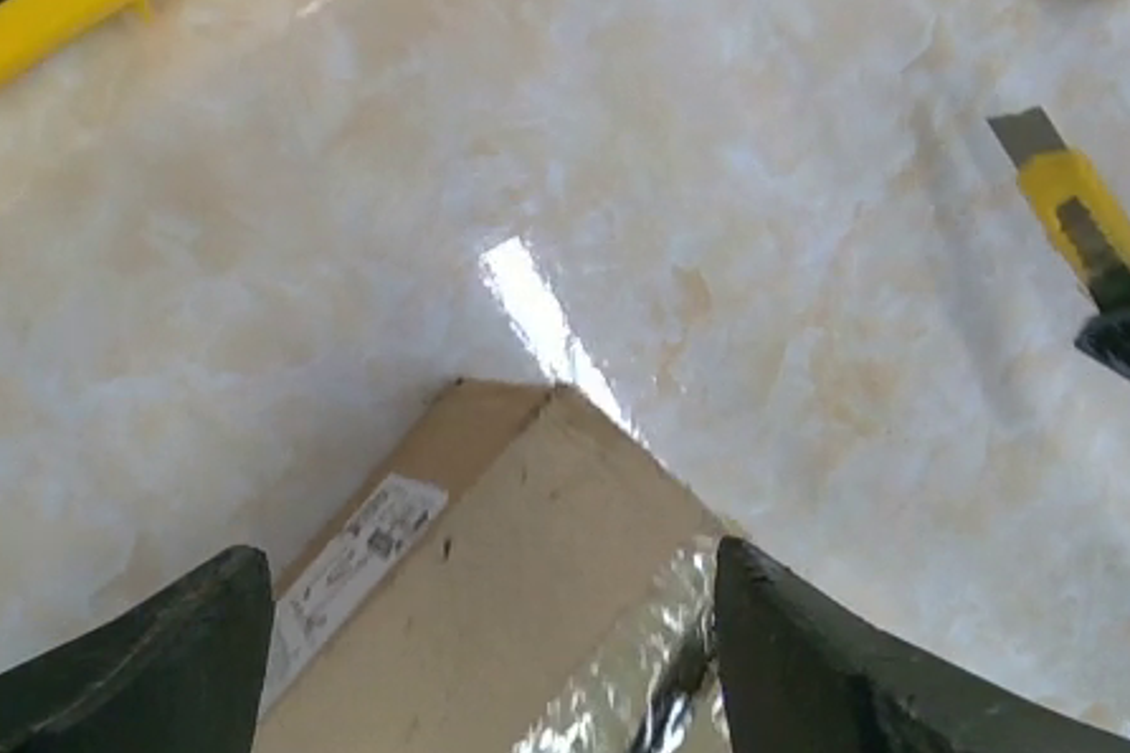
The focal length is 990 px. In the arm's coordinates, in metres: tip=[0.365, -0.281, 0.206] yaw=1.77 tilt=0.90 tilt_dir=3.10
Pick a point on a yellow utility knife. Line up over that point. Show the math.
Yellow utility knife: at (1085, 221)
Where the gripper would land: (339, 494)
Error right in the picture: about 0.234 m
Error up in the picture: about 0.087 m
Picture right, in the arm's axes = (cos(yaw), sin(yaw)) = (cos(1.77), sin(1.77)) = (-0.198, 0.980)
Picture up, in the arm's axes = (-sin(yaw), cos(yaw)) = (-0.980, -0.198)
Move = error right * picture right + error up * picture up = 0.234 * (-0.198, 0.980) + 0.087 * (-0.980, -0.198) = (-0.132, 0.212) m
Goal = tip + move = (0.365, -0.281) + (-0.132, 0.212) = (0.233, -0.069) m
Distance to move = sqrt((-0.132)^2 + 0.212^2) = 0.250 m
Already lined up (within 0.02 m)? 0.250 >= 0.02, so no
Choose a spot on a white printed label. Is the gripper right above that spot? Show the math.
White printed label: at (399, 513)
Where the gripper would land: (339, 494)
Error right in the picture: about 0.008 m
Error up in the picture: about -0.001 m
Picture right, in the arm's axes = (cos(yaw), sin(yaw)) = (cos(1.77), sin(1.77)) = (-0.198, 0.980)
Picture up, in the arm's axes = (-sin(yaw), cos(yaw)) = (-0.980, -0.198)
Move = error right * picture right + error up * picture up = 0.008 * (-0.198, 0.980) + (-0.001) * (-0.980, -0.198) = (-0.001, 0.008) m
Goal = tip + move = (0.365, -0.281) + (-0.001, 0.008) = (0.364, -0.273) m
Distance to move = sqrt((-0.001)^2 + 0.008^2) = 0.008 m
Lined up (within 0.02 m)? 0.008 < 0.02, so yes
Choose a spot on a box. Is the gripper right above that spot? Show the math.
Box: at (482, 627)
Where the gripper would land: (339, 494)
Error right in the picture: about 0.023 m
Error up in the picture: about -0.027 m
Picture right, in the arm's axes = (cos(yaw), sin(yaw)) = (cos(1.77), sin(1.77)) = (-0.198, 0.980)
Picture up, in the arm's axes = (-sin(yaw), cos(yaw)) = (-0.980, -0.198)
Move = error right * picture right + error up * picture up = 0.023 * (-0.198, 0.980) + (-0.027) * (-0.980, -0.198) = (0.022, 0.028) m
Goal = tip + move = (0.365, -0.281) + (0.022, 0.028) = (0.387, -0.253) m
Distance to move = sqrt(0.022^2 + 0.028^2) = 0.036 m
Lined up (within 0.02 m)? 0.036 >= 0.02, so no
